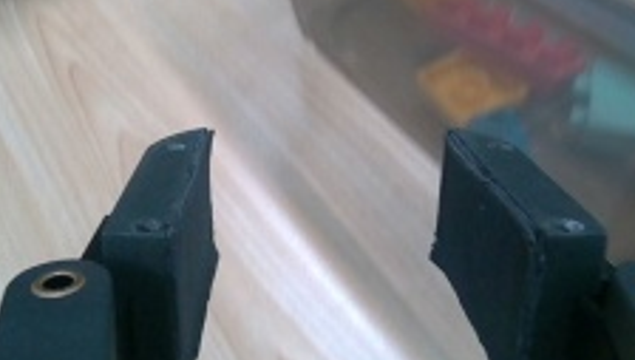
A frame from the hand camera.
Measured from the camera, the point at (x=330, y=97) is 27.4 centimeters away.
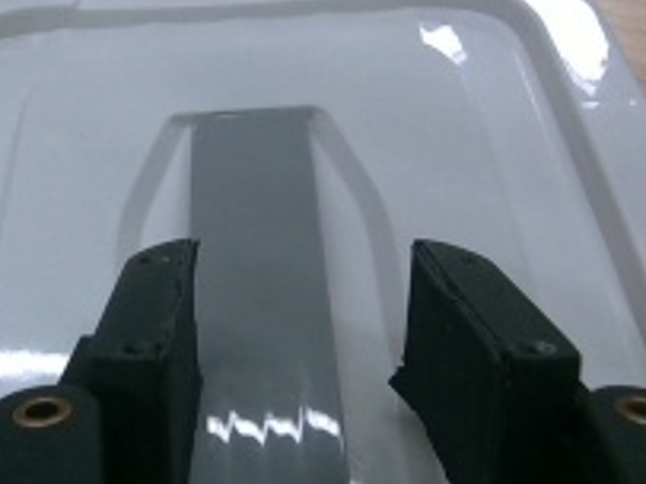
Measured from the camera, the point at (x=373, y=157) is 15.3 centimeters away.
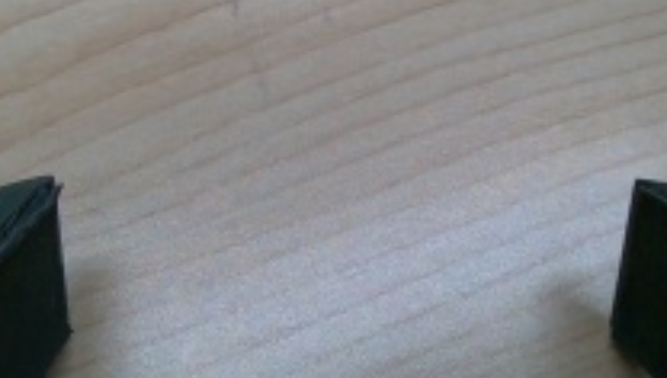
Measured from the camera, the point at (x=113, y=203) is 11.0 centimeters away.
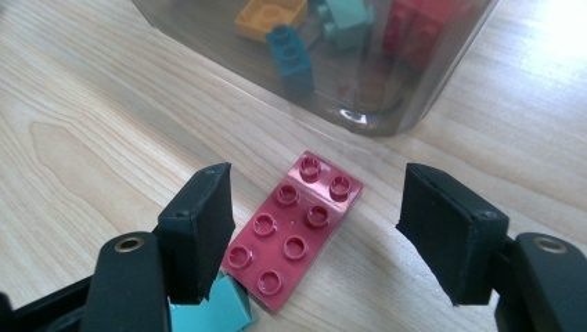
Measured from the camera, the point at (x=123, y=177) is 15.8 centimeters away.
